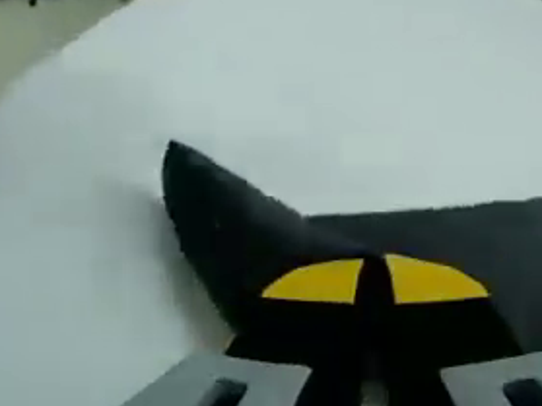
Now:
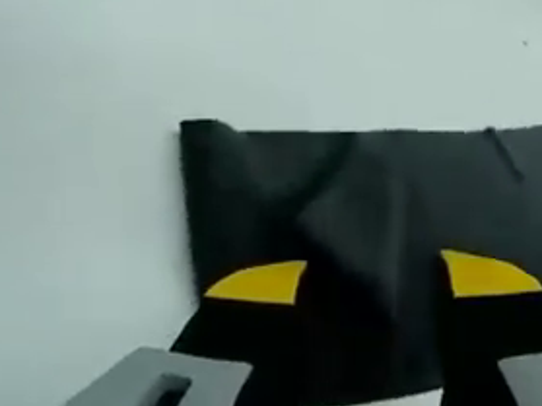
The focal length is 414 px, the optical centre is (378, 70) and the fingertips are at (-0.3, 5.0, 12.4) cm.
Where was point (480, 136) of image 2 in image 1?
out of view
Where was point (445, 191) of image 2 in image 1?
[528, 250]
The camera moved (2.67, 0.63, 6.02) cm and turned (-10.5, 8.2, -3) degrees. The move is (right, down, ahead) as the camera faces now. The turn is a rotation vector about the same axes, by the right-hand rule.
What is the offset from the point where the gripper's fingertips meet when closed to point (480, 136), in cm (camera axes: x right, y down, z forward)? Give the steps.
Same point in image 1: out of view, so can't triangulate
Depth by eye ≈ 26.8 cm
Right of the camera ≈ 6.8 cm
Down from the camera ≈ 4.4 cm
Offset = (right, down, depth) − fingertips = (6.8, 4.4, 26.8) − (-0.3, 5.0, 12.4) = (7.1, -0.6, 14.4) cm
Between the fingers? no
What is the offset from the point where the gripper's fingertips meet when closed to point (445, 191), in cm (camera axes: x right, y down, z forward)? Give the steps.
Same point in image 1: (528, 250)
Lens distortion: too large to triangulate
Depth by eye ≈ 21.4 cm
Right of the camera ≈ 3.6 cm
Down from the camera ≈ 6.5 cm
Offset = (right, down, depth) − fingertips = (3.6, 6.5, 21.4) − (-0.3, 5.0, 12.4) = (3.9, 1.5, 9.0) cm
Between the fingers? no
